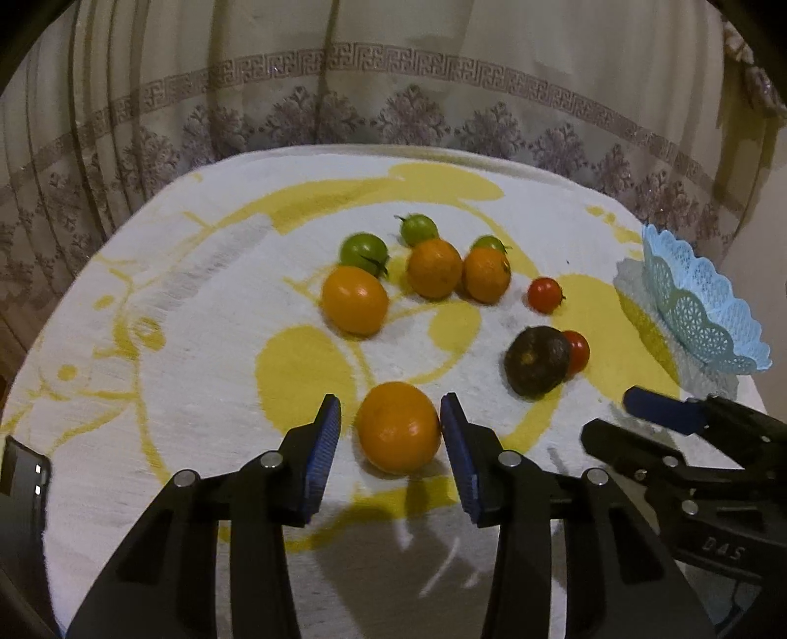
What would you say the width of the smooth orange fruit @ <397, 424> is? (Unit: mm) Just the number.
34
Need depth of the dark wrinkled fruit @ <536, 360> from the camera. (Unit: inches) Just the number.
5.9
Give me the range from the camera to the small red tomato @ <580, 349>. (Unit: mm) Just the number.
159
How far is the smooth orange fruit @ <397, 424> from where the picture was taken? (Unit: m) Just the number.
0.115
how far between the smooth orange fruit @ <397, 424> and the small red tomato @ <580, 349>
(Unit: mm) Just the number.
124
